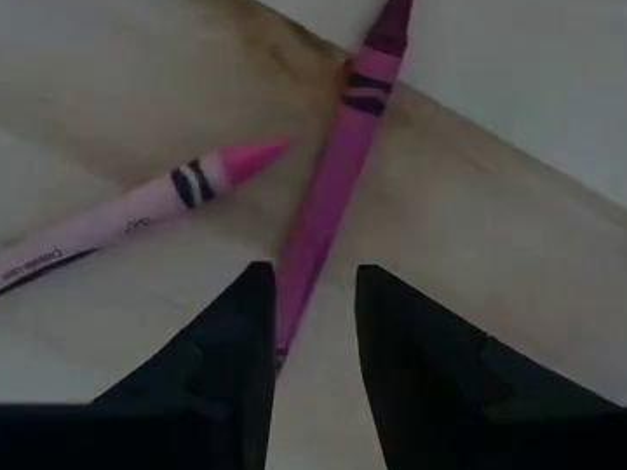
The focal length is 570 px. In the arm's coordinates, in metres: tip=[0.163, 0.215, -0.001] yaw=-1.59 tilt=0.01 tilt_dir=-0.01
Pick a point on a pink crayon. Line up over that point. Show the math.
Pink crayon: pixel (77, 239)
Going straight down, the gripper lands at: (315, 256)
Error right in the image ~ -0.049 m
Error up in the image ~ 0.004 m
Image right, in the arm's axes = (cos(yaw), sin(yaw)) = (cos(-1.59), sin(-1.59)) = (-0.019, -1.000)
Image up, in the arm's axes = (-sin(yaw), cos(yaw)) = (1.000, -0.019)
Move = error right * image right + error up * image up = -0.049 * (-0.019, -1.000) + 0.004 * (1.000, -0.019) = (0.005, 0.049) m
Target = tip + move = (0.163, 0.215) + (0.005, 0.049) = (0.168, 0.264) m
Distance to move = sqrt(0.005**2 + 0.049**2) = 0.049 m
Lined up before the move (within 0.02 m)? 0.049 >= 0.02, so no
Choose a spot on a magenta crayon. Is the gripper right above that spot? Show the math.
Magenta crayon: pixel (335, 181)
Going straight down, the gripper lands at: (315, 256)
Error right in the image ~ 0.004 m
Error up in the image ~ 0.016 m
Image right, in the arm's axes = (cos(yaw), sin(yaw)) = (cos(-1.59), sin(-1.59)) = (-0.019, -1.000)
Image up, in the arm's axes = (-sin(yaw), cos(yaw)) = (1.000, -0.019)
Move = error right * image right + error up * image up = 0.004 * (-0.019, -1.000) + 0.016 * (1.000, -0.019) = (0.016, -0.004) m
Target = tip + move = (0.163, 0.215) + (0.016, -0.004) = (0.179, 0.211) m
Distance to move = sqrt(0.016**2 + (-0.004)**2) = 0.016 m
Lined up (within 0.02 m)? 0.016 < 0.02, so yes
